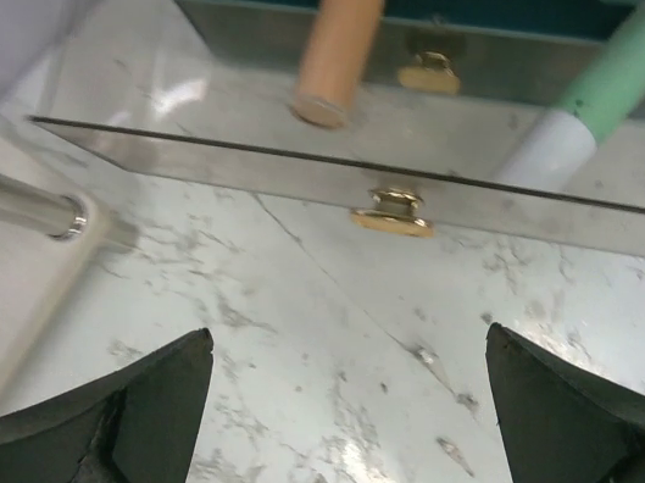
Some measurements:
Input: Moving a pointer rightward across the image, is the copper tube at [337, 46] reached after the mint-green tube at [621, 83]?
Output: No
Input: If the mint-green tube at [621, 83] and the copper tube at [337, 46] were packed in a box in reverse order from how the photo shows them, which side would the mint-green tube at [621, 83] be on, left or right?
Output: Left
